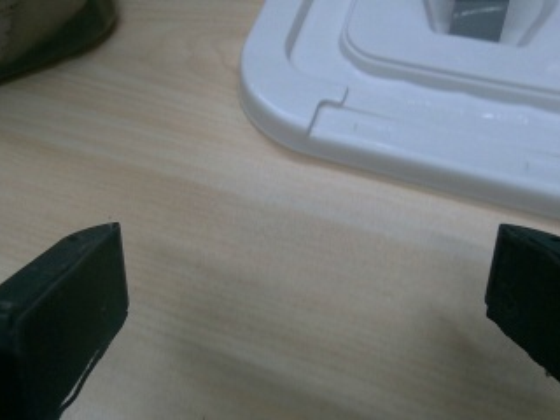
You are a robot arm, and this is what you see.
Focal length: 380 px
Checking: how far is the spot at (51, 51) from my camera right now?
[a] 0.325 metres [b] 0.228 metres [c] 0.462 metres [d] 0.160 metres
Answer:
d
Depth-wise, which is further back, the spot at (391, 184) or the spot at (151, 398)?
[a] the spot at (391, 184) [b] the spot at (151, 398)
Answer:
a
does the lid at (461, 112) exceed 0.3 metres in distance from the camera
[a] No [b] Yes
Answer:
a
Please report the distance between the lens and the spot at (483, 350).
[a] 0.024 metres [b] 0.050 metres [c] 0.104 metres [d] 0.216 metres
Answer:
c
